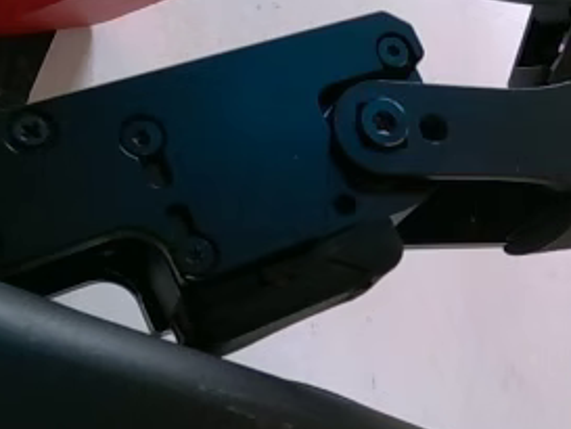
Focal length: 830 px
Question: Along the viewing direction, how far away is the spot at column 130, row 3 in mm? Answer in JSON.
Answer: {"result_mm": 201}

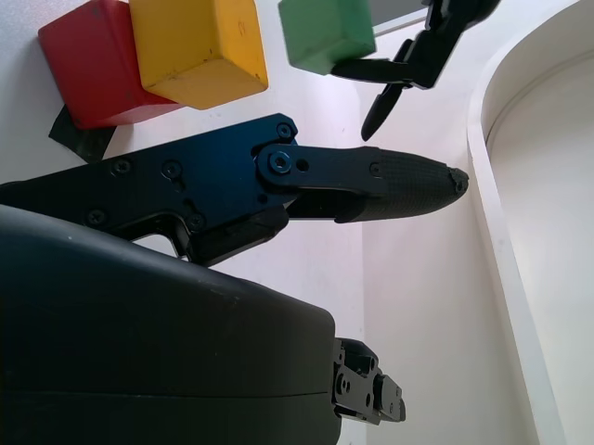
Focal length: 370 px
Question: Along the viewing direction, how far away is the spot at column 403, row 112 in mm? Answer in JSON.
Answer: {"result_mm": 698}

